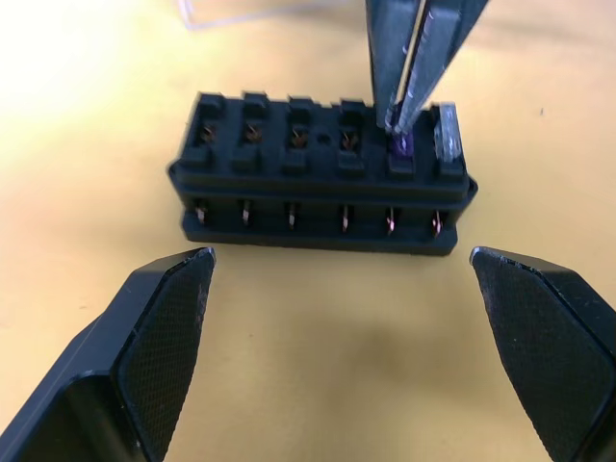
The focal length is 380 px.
Has point (325, 197) got more than 2 inches of space between it and the camera? Answer yes or no.
Yes.
How far does the purple fuse near (402, 146) lie from the point of view of this shot? Roughly is fine.
4 inches.
Tell me the distance from the viewpoint to point (378, 446). Roughly is fine.
4 inches.
camera to point (337, 305) distance pls
Roughly is fine.
5 inches.
Report the depth value at point (442, 357). Roughly is fine.
4 inches.
In this picture, how far from the camera is point (282, 263)? Roughly is fine.
5 inches.
distance from the purple fuse near (402, 146) to point (282, 263)? Roughly is fine.
2 inches.
